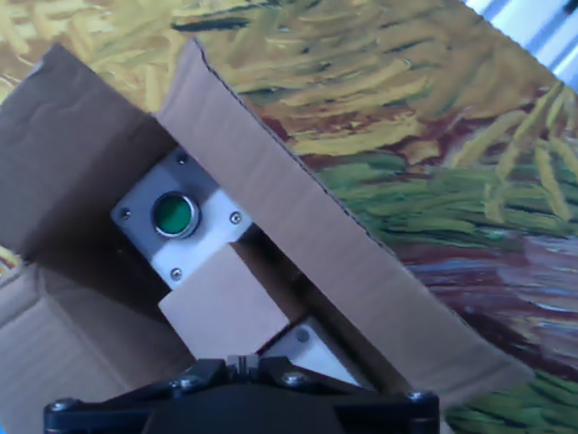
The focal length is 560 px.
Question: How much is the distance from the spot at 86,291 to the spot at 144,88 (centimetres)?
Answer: 17.9

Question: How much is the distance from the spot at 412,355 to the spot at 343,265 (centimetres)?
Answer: 5.1

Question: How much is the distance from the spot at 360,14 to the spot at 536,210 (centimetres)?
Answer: 18.8

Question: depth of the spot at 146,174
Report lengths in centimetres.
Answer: 34.8

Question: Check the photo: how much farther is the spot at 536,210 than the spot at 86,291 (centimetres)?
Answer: 7.4

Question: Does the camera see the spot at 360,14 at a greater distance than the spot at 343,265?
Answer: yes

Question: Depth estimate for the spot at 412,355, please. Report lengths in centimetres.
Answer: 25.6

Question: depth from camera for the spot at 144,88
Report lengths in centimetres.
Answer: 43.0

